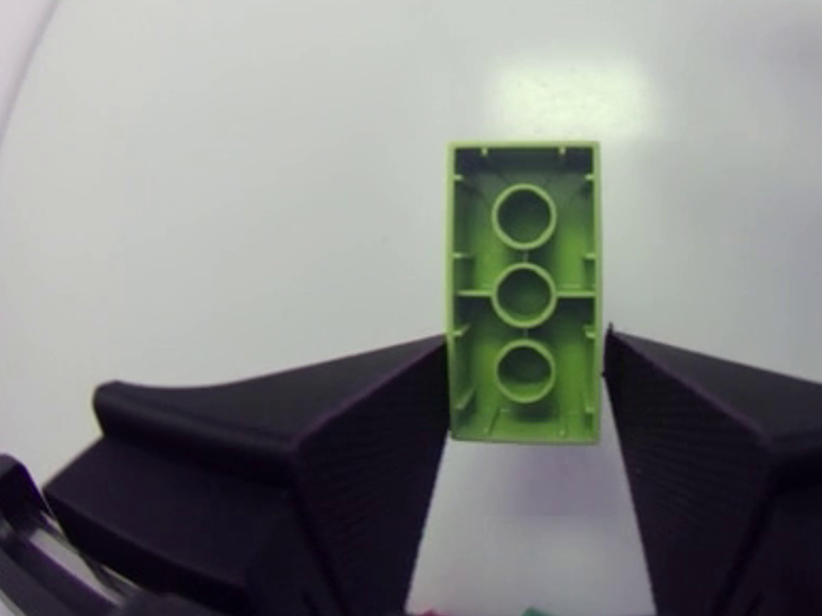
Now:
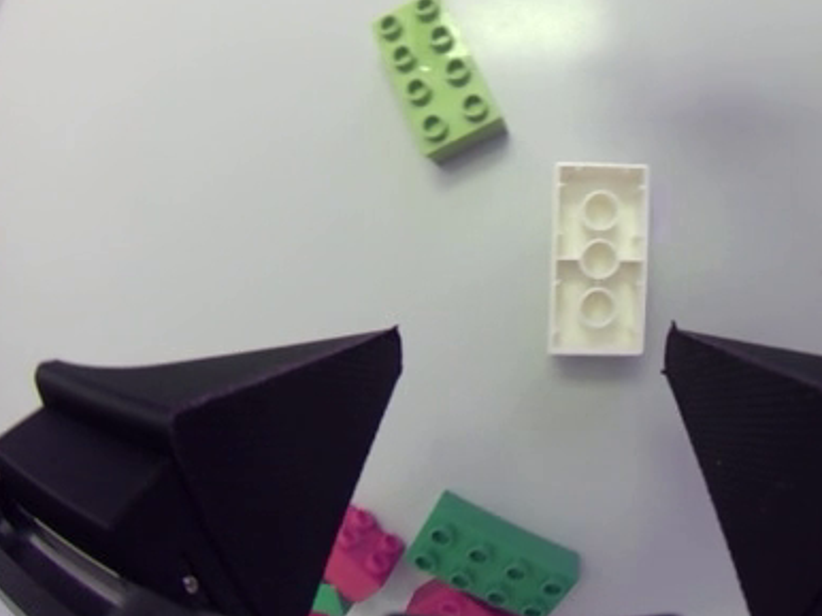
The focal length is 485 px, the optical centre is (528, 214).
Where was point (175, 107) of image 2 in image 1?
[241, 171]
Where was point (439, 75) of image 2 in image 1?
hidden
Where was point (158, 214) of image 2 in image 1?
[215, 286]
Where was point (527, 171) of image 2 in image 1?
[648, 284]
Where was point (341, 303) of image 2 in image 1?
hidden
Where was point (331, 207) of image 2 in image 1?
[426, 308]
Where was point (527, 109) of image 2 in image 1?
[649, 217]
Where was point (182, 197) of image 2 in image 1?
[245, 272]
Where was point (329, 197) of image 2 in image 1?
[424, 296]
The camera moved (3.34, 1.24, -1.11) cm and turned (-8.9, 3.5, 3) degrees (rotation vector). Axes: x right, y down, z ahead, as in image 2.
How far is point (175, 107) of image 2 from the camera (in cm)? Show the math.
In image 1: (241, 171)
Lens distortion: too large to triangulate
Depth ≈ 20.1 cm
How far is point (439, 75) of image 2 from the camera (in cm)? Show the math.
In image 1: hidden, so can't triangulate
Depth ≈ 17.1 cm
